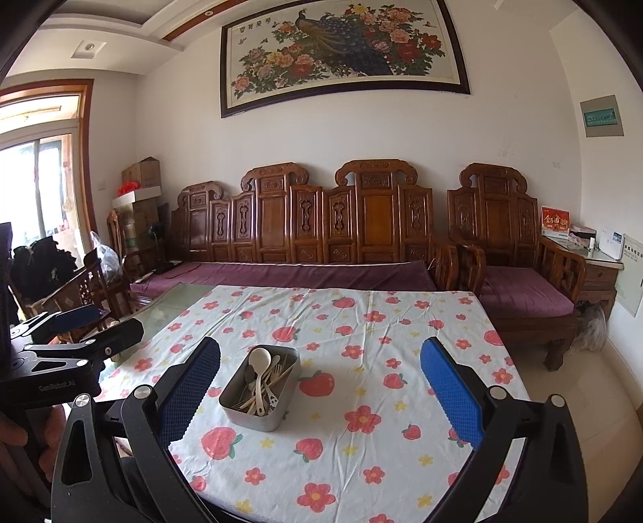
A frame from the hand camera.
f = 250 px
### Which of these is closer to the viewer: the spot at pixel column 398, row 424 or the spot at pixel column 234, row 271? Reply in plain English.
the spot at pixel column 398, row 424

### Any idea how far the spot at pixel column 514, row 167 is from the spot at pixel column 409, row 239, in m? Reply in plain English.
I get 0.94 meters.

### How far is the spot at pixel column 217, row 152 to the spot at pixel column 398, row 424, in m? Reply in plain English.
I'd say 2.02 meters.

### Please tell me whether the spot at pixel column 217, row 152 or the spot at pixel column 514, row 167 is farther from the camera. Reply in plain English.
That would be the spot at pixel column 217, row 152.

